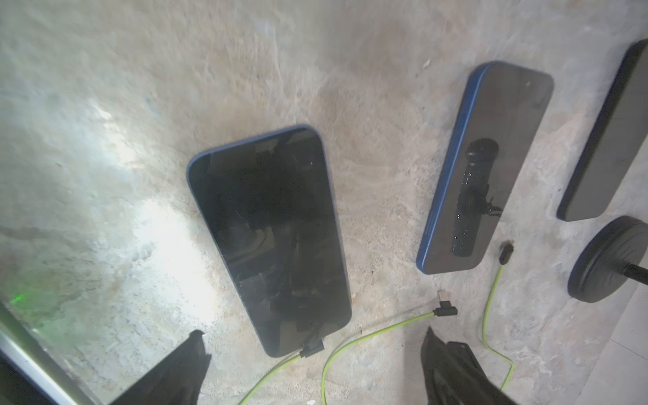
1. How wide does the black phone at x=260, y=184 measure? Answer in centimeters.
about 6.9 centimeters
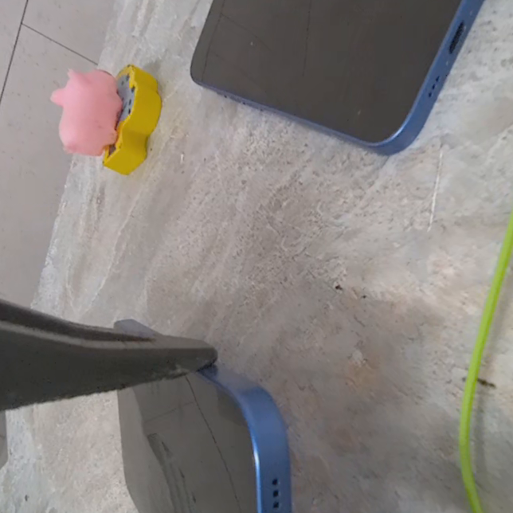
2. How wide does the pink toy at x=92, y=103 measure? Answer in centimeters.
about 3.4 centimeters
